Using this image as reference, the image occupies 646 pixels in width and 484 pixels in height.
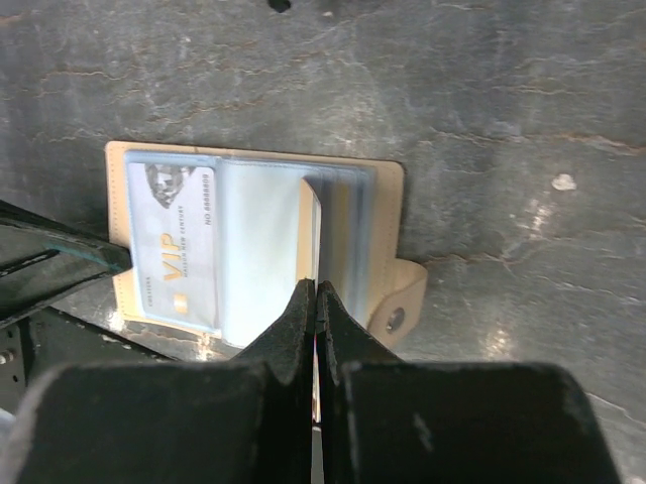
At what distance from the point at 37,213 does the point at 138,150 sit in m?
0.105

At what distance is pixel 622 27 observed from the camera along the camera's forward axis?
0.128 meters

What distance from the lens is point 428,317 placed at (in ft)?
0.583

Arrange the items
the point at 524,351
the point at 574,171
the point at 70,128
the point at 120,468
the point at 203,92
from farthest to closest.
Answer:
the point at 70,128 > the point at 203,92 > the point at 524,351 > the point at 574,171 > the point at 120,468

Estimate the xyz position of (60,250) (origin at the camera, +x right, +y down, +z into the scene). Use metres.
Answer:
(-0.137, 0.004, 0.205)

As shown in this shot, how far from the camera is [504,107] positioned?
14.6 centimetres

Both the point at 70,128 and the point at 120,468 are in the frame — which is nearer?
the point at 120,468

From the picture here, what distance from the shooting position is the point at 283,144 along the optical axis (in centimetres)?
18.1

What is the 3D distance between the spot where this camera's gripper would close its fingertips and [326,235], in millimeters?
30

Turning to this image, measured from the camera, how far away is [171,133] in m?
0.202

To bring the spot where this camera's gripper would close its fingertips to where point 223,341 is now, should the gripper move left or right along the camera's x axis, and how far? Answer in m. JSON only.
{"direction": "left", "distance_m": 0.052}

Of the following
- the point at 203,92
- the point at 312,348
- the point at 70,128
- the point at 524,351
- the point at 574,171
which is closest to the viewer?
the point at 312,348

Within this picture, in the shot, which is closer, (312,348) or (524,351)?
(312,348)

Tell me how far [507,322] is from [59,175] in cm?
26.2

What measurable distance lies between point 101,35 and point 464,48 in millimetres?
180

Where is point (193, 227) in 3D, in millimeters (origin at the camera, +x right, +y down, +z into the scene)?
(-65, -8, 202)

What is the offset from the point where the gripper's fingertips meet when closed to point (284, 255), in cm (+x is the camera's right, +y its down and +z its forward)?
(-1.5, -1.2, 3.7)

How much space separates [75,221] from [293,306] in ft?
0.648

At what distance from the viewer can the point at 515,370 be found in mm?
34

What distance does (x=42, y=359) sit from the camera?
296 millimetres

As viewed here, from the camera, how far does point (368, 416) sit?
0.104 ft

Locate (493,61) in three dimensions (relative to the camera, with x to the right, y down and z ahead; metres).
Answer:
(0.063, -0.067, 0.143)

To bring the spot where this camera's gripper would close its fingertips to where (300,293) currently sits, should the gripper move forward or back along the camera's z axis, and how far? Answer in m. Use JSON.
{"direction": "back", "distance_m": 0.020}

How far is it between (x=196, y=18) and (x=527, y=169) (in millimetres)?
158

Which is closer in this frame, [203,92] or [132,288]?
[203,92]

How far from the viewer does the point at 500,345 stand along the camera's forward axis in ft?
0.555

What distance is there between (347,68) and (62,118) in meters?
0.174
